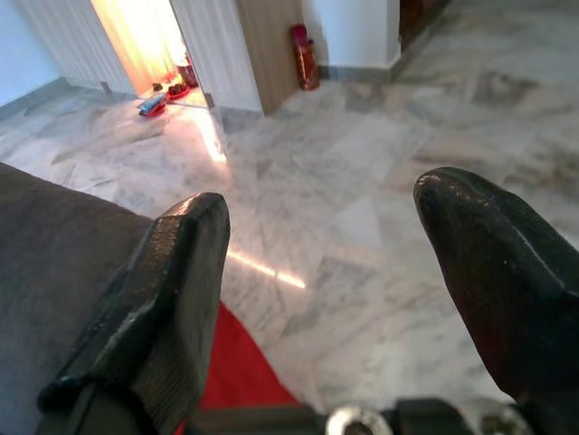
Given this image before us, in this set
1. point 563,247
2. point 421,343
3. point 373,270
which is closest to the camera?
point 563,247

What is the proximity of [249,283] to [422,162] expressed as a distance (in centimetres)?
73.5

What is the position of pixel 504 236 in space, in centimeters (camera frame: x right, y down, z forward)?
(4.0, 0.4, 6.6)

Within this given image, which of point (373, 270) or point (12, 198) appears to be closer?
point (12, 198)

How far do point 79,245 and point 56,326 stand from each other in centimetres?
9.7

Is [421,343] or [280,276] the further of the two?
[280,276]

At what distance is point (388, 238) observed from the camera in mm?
1039

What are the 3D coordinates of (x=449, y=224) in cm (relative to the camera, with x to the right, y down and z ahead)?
(3.8, 0.3, 8.4)

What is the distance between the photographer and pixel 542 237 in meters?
0.062

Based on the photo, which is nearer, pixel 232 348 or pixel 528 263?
pixel 528 263

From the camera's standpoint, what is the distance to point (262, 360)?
18.36 inches

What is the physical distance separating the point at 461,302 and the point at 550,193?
4.030ft

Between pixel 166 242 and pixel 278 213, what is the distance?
1131 millimetres

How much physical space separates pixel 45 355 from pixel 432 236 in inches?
16.12

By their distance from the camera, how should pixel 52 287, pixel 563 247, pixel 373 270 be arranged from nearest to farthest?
pixel 563 247 < pixel 52 287 < pixel 373 270

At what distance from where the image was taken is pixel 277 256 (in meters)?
1.064

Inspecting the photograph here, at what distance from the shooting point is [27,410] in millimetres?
352

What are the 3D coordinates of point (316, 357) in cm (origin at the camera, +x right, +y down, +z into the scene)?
(6.1, 33.7, 83.5)

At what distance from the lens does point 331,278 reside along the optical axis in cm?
97.6

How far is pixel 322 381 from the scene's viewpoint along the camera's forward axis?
79.7 cm

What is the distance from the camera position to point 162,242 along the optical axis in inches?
2.69

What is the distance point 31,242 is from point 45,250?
37mm

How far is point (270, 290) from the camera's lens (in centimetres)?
98.4
